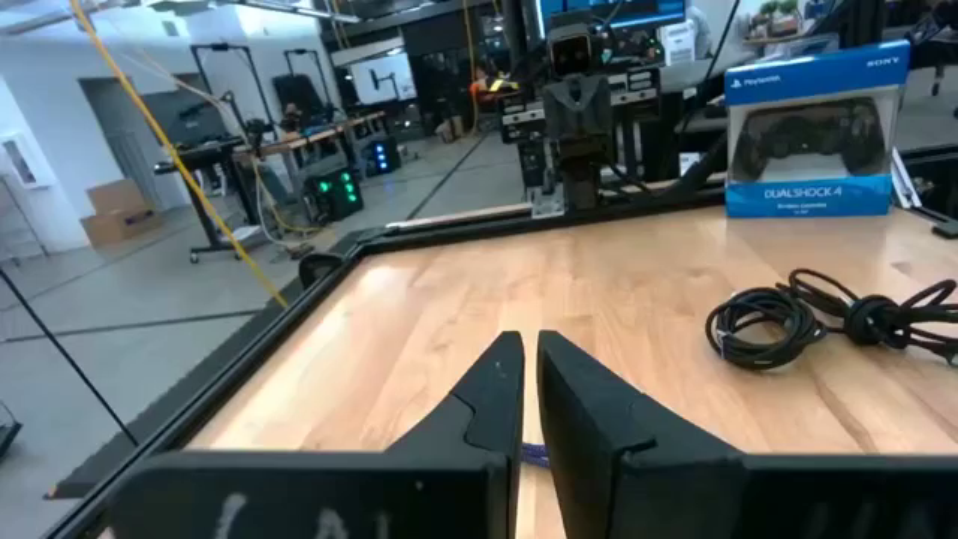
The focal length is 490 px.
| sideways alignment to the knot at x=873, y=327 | 11 in right. |
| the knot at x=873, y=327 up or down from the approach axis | Down. |
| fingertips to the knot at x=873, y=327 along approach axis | 8 in. |
